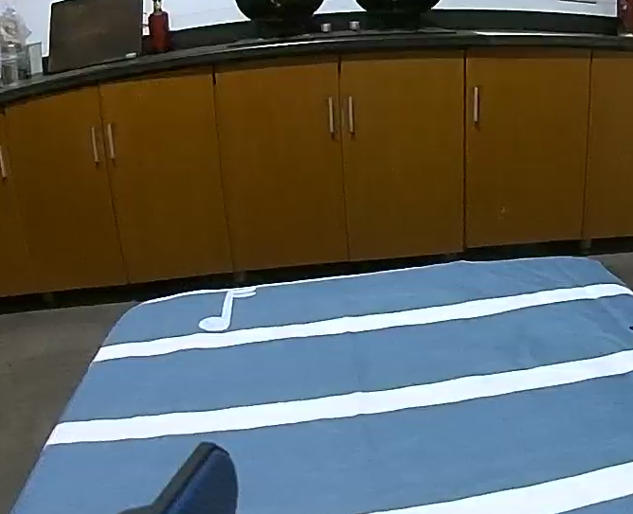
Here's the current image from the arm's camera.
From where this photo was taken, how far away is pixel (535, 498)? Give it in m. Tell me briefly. Estimated at 0.30 meters.
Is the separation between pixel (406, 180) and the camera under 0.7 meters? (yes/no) no
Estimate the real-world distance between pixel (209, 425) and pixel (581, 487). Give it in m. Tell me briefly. Estimated: 0.27 meters.
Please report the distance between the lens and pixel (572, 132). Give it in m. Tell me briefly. 1.70 meters from the camera.
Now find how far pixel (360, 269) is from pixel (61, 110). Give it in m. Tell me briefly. Roughly 1.13 meters in a straight line.
